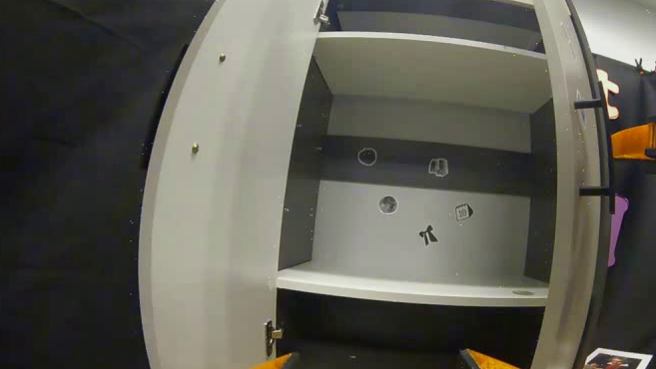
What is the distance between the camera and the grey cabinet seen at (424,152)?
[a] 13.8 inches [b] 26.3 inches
[b] 26.3 inches
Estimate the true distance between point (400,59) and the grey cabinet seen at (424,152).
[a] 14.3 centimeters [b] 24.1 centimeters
[b] 24.1 centimeters
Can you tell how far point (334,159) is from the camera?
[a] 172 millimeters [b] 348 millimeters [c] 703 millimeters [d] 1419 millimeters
[c] 703 millimeters
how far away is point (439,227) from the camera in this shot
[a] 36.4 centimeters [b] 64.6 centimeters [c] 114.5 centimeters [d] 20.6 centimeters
[b] 64.6 centimeters
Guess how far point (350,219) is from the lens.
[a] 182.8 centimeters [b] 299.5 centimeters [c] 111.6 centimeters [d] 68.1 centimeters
[d] 68.1 centimeters
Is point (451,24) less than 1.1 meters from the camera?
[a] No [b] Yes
[b] Yes
